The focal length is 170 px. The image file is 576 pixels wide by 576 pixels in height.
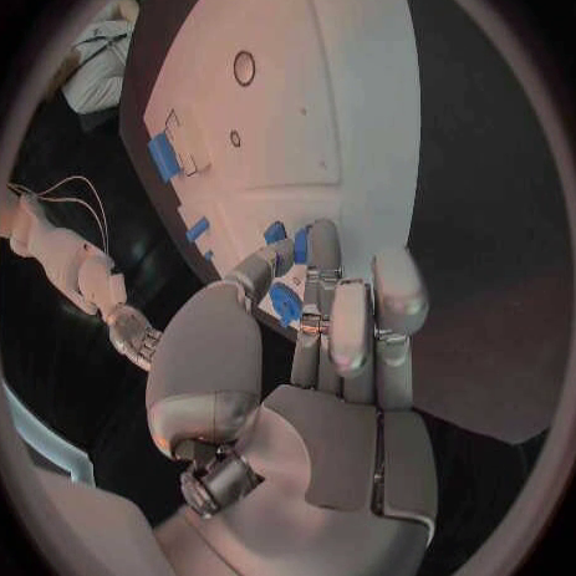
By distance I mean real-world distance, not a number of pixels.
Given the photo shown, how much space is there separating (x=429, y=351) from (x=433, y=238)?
12.5 centimetres

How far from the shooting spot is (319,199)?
121 millimetres

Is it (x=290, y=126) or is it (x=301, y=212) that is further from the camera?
(x=301, y=212)

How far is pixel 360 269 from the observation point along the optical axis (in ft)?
0.458

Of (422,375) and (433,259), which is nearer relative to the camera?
(433,259)

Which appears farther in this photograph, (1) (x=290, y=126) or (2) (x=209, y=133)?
(2) (x=209, y=133)

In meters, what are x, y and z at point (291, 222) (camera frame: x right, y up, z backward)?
(0.003, 0.049, -0.148)

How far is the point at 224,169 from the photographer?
0.157 meters

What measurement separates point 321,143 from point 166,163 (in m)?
0.228

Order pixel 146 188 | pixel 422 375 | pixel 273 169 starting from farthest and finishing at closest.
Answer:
pixel 146 188 > pixel 422 375 > pixel 273 169

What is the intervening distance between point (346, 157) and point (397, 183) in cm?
3.5

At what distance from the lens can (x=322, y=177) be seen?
0.104 meters

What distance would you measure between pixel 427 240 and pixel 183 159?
0.851ft

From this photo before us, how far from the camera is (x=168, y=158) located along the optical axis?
0.177 meters

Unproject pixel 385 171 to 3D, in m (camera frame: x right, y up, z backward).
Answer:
(0.060, 0.058, -0.083)

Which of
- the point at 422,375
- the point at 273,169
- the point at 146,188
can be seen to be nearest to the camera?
the point at 273,169

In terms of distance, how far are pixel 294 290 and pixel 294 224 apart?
95mm

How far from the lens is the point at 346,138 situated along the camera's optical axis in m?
0.084

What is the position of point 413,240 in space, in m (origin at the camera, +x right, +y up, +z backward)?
(0.092, 0.028, -0.100)

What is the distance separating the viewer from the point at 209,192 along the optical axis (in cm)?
20.0

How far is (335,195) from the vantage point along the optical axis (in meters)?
0.113

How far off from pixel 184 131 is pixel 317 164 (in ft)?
0.497

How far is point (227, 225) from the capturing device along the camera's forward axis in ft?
0.727
